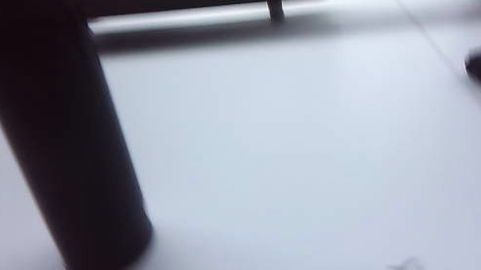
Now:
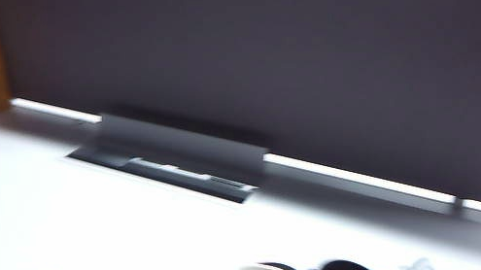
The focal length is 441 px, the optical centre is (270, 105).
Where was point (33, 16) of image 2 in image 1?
out of view
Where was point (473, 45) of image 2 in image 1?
out of view
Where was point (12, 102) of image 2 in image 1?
out of view
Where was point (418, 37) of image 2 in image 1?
out of view
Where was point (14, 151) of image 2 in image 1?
out of view
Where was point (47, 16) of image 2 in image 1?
out of view
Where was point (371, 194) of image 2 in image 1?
[197, 26]
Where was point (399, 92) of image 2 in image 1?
out of view
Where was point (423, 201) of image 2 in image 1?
[246, 18]
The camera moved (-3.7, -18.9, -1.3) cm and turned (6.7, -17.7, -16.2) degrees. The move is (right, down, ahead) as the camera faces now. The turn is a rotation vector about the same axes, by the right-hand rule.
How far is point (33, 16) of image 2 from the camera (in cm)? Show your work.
In image 1: out of view, so can't triangulate
Depth ~ 90.0 cm
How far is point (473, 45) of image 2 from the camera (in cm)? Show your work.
In image 1: out of view, so can't triangulate
Depth ~ 60.1 cm
